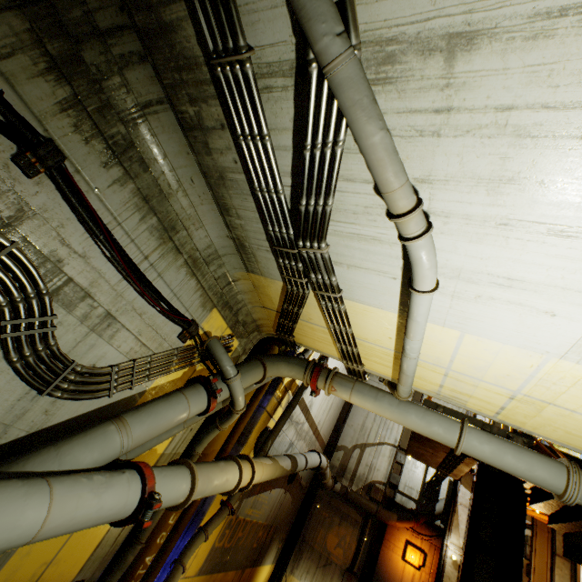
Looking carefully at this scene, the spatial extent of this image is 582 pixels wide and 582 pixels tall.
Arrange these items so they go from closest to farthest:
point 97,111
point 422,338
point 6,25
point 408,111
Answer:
1. point 408,111
2. point 6,25
3. point 97,111
4. point 422,338

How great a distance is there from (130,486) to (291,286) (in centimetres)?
327

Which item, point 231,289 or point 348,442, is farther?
point 348,442

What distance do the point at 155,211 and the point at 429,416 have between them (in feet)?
18.7

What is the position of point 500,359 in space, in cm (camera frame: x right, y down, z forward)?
(270, 88, 374)

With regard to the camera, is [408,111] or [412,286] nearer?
[408,111]

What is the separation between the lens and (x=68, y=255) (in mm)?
3193

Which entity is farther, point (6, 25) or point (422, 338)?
point (422, 338)

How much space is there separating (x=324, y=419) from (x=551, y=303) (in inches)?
513

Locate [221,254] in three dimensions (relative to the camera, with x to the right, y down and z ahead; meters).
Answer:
(-1.21, -0.64, 5.05)

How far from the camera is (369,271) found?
147 inches

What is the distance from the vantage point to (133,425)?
3691 mm

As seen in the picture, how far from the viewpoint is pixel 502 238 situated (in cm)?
258

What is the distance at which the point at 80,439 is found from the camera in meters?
3.24

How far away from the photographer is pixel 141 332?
13.8 feet

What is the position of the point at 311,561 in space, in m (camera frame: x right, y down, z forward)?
(0.93, 12.25, 13.17)

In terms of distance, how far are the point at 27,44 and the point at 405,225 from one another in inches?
145

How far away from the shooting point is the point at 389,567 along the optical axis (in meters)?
12.5

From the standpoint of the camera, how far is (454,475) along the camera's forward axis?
1137 cm

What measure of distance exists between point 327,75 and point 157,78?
2.14m

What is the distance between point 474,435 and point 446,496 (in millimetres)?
11936

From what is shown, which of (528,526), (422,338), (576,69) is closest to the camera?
(576,69)

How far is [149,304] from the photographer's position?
4.17 meters
